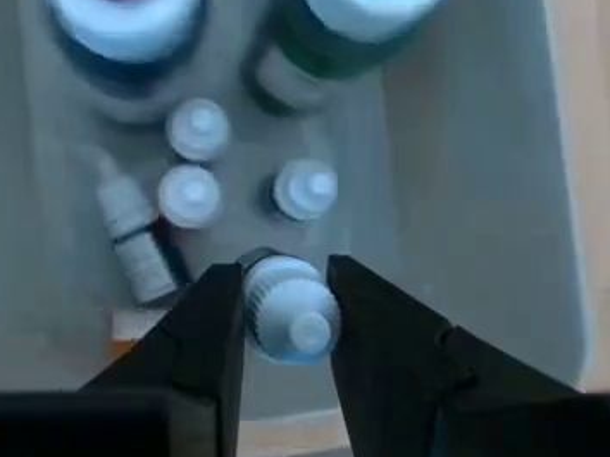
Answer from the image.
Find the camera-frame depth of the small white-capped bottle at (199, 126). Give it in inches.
Seen from the camera, the small white-capped bottle at (199, 126) lies at a depth of 6 inches.
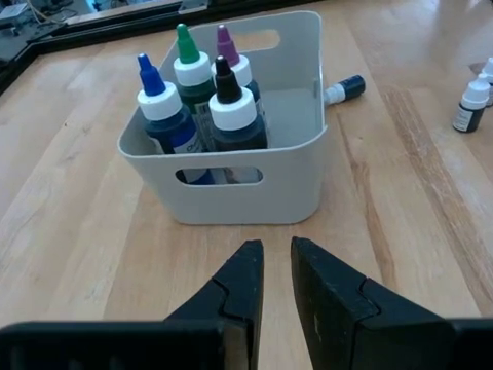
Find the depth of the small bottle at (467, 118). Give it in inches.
Seen from the camera, the small bottle at (467, 118) lies at a depth of 11 inches.
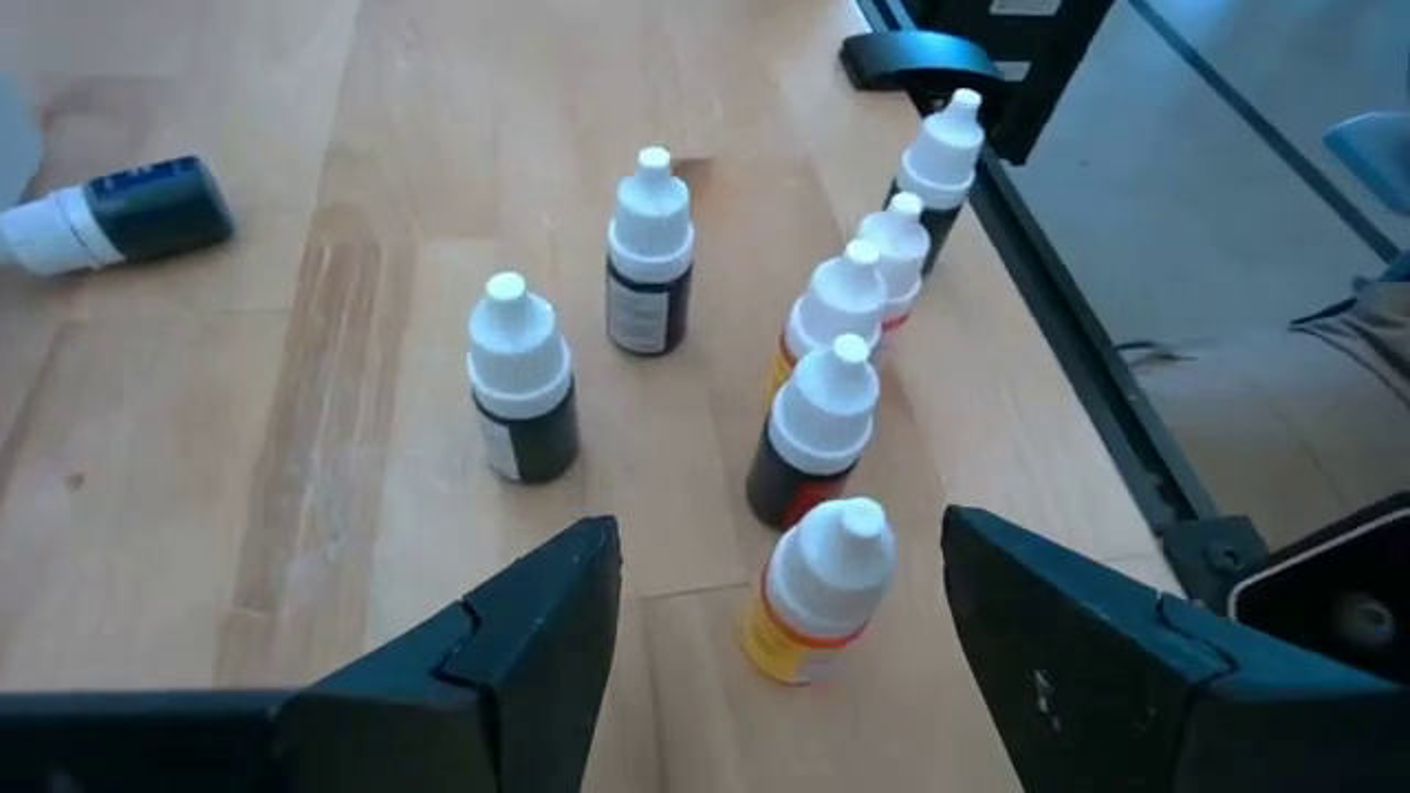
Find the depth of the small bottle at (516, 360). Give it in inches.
Seen from the camera, the small bottle at (516, 360) lies at a depth of 5 inches.
